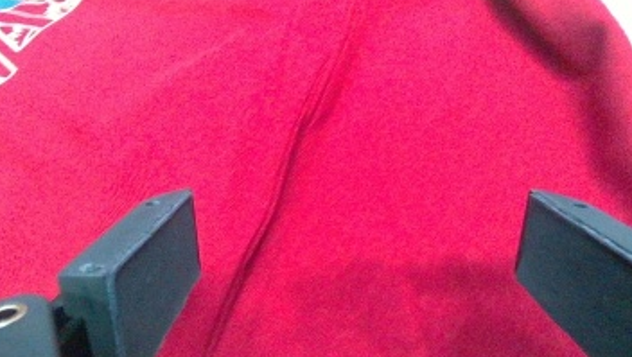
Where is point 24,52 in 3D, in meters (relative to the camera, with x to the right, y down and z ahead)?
(-0.137, -0.059, 0.185)

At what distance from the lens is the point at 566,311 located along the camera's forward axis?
0.247ft

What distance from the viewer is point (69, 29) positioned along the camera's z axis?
0.632ft

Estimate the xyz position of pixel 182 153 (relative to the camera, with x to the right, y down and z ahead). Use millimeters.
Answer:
(-50, -9, 146)

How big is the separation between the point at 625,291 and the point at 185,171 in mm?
122

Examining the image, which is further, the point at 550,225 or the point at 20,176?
the point at 20,176

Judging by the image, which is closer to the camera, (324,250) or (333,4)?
(324,250)

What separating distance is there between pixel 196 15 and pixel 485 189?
15.2cm

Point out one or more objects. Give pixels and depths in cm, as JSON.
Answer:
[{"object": "red cloth", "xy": [374, 178], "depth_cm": 13.8}]

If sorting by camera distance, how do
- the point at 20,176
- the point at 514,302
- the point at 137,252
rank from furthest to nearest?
1. the point at 20,176
2. the point at 514,302
3. the point at 137,252

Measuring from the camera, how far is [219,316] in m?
0.106

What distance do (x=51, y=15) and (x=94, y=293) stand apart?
0.655 feet

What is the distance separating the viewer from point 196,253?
0.311 feet

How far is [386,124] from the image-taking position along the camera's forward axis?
5.85 inches

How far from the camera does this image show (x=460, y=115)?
14.8 cm

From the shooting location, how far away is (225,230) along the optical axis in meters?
0.124

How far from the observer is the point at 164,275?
7.8 centimetres

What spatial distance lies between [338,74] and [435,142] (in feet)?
0.161
